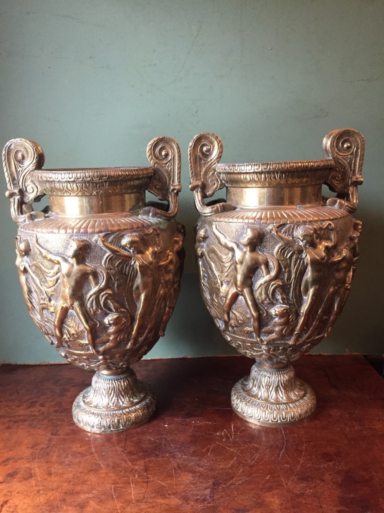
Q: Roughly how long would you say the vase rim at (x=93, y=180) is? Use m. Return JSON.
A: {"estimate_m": 0.119}
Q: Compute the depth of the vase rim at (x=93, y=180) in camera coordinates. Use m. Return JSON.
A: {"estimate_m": 0.615}
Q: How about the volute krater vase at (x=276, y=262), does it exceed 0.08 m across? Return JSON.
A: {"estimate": true}
